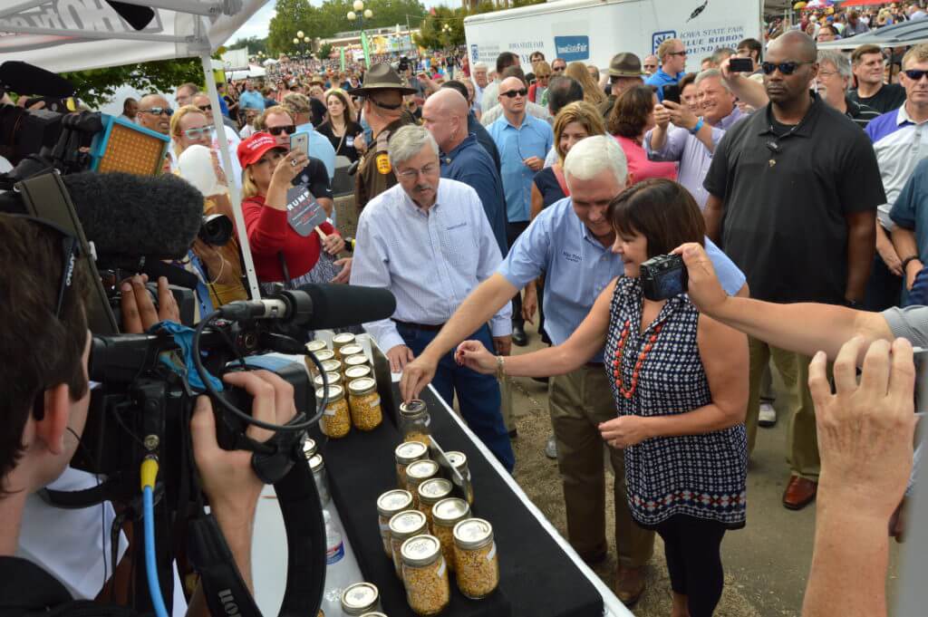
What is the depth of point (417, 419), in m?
2.16
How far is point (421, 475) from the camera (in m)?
1.82
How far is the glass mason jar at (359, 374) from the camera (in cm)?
237.6
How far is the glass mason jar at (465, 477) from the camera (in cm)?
184.6
